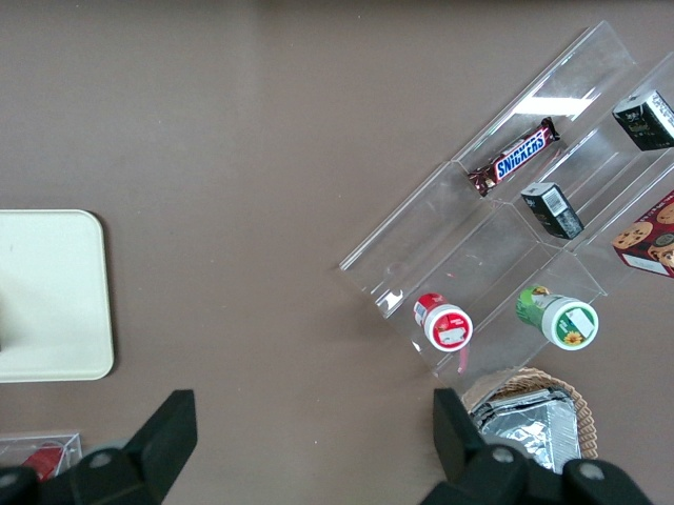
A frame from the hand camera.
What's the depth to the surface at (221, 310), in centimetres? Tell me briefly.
The camera is separated from the surface at (221, 310) by 61.7 centimetres.

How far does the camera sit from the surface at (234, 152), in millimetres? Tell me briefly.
The distance between the lens and the surface at (234, 152) is 586 millimetres.

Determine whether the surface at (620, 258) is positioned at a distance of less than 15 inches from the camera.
No.

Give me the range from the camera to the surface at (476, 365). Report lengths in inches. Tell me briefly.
The surface at (476, 365) appears at a camera distance of 23.3 inches.

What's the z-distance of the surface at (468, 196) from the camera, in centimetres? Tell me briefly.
Relative to the camera, the surface at (468, 196) sits at a depth of 61.0 centimetres.

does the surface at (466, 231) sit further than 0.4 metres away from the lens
Yes.

